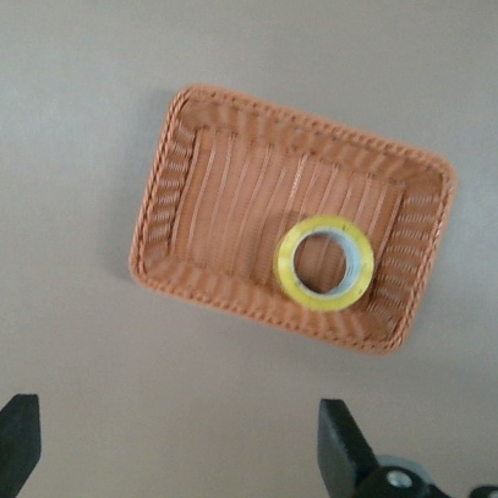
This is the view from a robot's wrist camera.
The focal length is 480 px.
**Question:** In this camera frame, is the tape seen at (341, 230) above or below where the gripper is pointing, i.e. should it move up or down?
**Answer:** up

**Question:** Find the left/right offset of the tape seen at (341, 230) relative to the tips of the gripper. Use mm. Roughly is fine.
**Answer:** 164 mm right

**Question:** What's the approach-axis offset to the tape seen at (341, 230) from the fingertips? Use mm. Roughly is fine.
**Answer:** approximately 399 mm

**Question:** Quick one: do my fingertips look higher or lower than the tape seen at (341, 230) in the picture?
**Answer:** lower

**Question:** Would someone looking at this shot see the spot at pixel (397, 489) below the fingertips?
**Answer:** yes

